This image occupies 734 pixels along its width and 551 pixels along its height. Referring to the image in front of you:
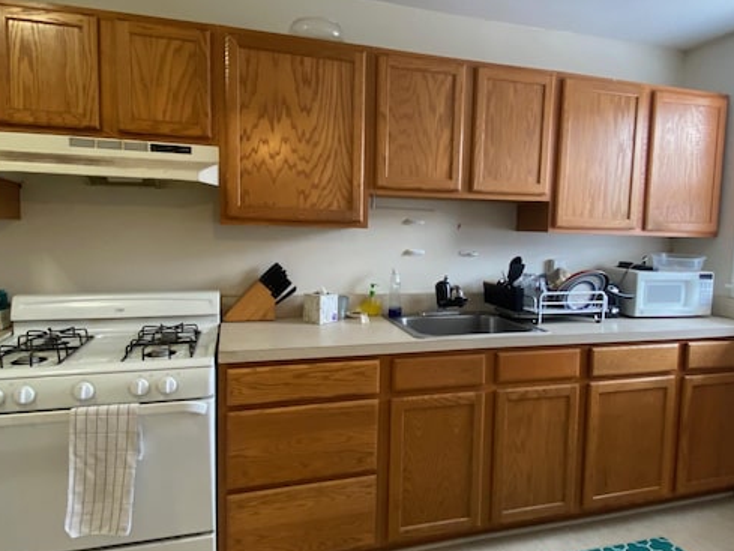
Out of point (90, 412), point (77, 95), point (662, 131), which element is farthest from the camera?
point (662, 131)

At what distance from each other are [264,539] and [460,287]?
1522mm

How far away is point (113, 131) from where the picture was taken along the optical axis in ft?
6.37

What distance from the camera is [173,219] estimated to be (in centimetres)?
233

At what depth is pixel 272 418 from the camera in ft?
6.13

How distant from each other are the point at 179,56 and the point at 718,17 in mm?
2627

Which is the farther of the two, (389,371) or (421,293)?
(421,293)

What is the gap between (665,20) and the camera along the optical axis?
2.53m

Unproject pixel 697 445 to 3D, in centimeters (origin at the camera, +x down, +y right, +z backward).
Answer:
(85, 165, -241)

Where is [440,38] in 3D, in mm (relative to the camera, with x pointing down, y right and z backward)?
(-1239, 388, -2573)

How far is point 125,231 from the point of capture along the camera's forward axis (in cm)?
229

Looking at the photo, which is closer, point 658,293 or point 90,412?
point 90,412

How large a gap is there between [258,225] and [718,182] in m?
2.50

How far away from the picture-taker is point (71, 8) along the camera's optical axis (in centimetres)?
187

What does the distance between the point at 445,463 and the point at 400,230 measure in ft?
3.82

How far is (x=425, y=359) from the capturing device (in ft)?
6.61

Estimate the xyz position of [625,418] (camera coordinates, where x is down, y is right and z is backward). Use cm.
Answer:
(67, 122, -229)

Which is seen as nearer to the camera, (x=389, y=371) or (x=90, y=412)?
(x=90, y=412)

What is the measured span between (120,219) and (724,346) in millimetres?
2948

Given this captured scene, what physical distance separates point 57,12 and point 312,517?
2.10m

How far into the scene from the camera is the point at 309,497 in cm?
193

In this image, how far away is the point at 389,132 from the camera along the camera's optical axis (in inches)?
87.8

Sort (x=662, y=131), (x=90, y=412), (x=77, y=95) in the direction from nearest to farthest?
(x=90, y=412) → (x=77, y=95) → (x=662, y=131)
